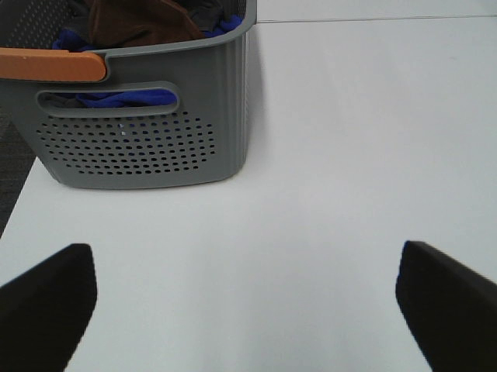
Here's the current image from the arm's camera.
Question: Shift the hand to face the towel @ x=132, y=22: how much over and up or down? Measure in m.
Answer: To aim the arm at the towel @ x=132, y=22, jog it 0.137 metres left and 0.073 metres up.

Question: What direction, left or right, puts the gripper in line with the grey basket @ x=155, y=147?
Answer: Compared with the jaws, the grey basket @ x=155, y=147 is off to the left.

Question: Given the gripper's current pointing direction, how far ahead of the fingertips is the grey basket @ x=155, y=147? Measure in m.
Answer: Depth-wise, along the approach, the grey basket @ x=155, y=147 lies in front of the fingers by 0.269 metres.

Question: By how much should the gripper move forward to bring its tips level with the towel @ x=132, y=22? Measure in m.
Answer: The forward offset of the towel @ x=132, y=22 from the gripper's fingertips along the tool axis is 0.416 metres.

